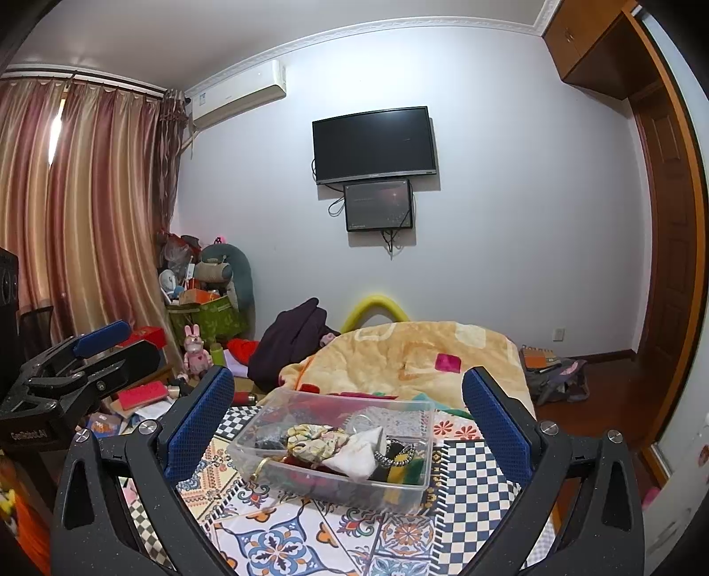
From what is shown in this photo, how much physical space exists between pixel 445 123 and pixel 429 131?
158 millimetres

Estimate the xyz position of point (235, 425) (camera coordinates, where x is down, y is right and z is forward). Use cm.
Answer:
(25.2, -21.3, 45.3)

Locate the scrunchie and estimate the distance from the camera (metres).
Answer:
[309, 438], 0.320 metres

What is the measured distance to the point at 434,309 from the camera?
165.8 cm

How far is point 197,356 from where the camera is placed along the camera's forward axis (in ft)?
3.632

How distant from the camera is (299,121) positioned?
1.588 meters

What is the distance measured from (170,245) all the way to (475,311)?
7.432 ft

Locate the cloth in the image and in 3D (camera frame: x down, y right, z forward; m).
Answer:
(356, 454), at (0.180, 0.012, 0.270)

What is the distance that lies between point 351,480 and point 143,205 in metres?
2.197

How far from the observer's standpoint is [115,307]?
4.432 ft

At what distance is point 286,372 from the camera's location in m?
0.884

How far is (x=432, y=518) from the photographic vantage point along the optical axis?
0.238m

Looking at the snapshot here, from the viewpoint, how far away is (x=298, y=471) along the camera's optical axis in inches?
10.52

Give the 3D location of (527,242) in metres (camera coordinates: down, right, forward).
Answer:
(-0.315, 1.105, 1.391)

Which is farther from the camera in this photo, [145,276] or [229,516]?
[145,276]

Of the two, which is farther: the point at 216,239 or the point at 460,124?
the point at 216,239

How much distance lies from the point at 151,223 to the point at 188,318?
88.2 centimetres

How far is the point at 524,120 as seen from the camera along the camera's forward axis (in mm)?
1193

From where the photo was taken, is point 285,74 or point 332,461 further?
point 285,74
